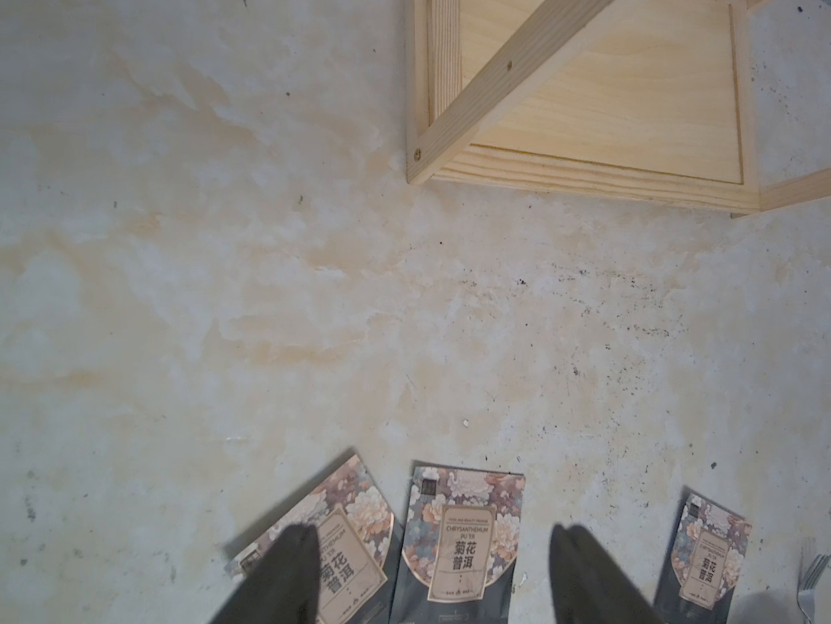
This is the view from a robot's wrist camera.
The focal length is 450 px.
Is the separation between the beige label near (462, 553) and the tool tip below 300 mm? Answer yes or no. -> yes
